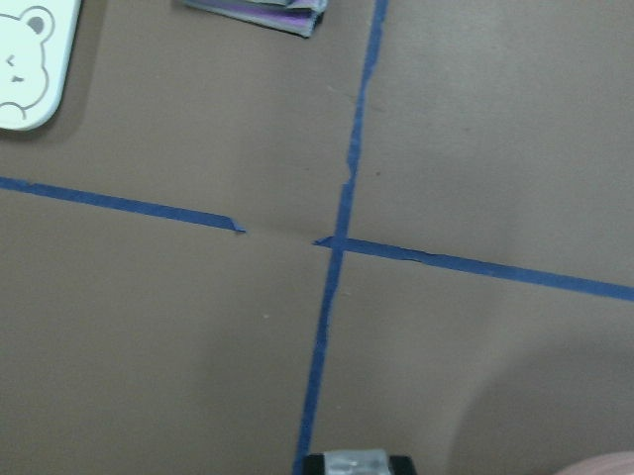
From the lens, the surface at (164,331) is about 35.7 centimetres away.
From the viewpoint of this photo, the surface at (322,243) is 35.0 centimetres away.
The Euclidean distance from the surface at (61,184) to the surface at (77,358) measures 14.2 centimetres.
